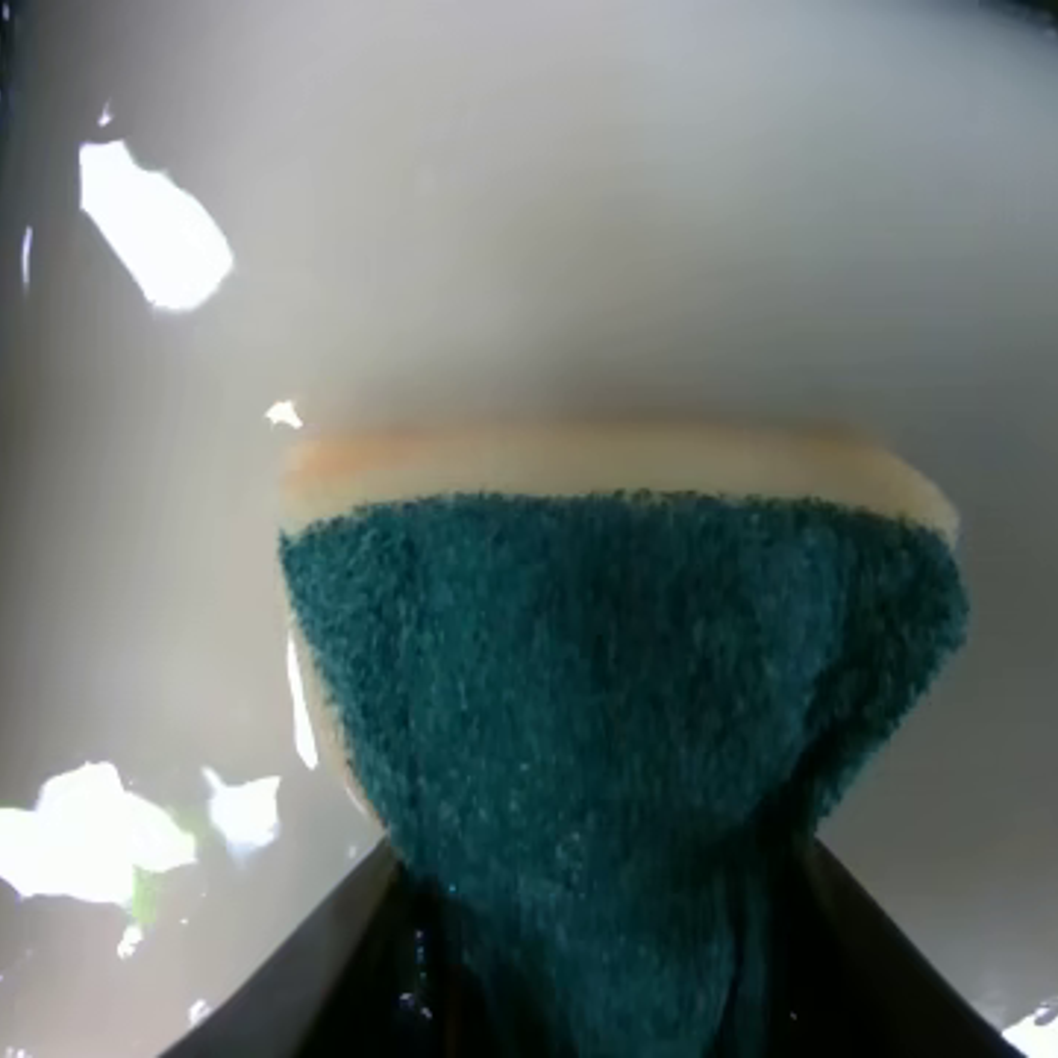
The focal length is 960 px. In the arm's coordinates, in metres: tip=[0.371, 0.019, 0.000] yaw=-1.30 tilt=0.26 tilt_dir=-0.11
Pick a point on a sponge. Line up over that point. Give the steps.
Sponge: at (633, 615)
Spot straight below the gripper: (594, 868)
Error right in the image ~ 0.003 m
Error up in the image ~ 0.029 m
Image right, in the arm's axes = (cos(yaw), sin(yaw)) = (cos(-1.30), sin(-1.30)) = (0.267, -0.964)
Image up, in the arm's axes = (-sin(yaw), cos(yaw)) = (0.964, 0.267)
Move = error right * image right + error up * image up = 0.003 * (0.267, -0.964) + 0.029 * (0.964, 0.267) = (0.029, 0.005) m
Goal = tip + move = (0.371, 0.019) + (0.029, 0.005) = (0.400, 0.024) m
Length of the move = sqrt(0.029**2 + 0.005**2) = 0.029 m
Lined up before the move (within 0.02 m)? 0.029 >= 0.02, so no
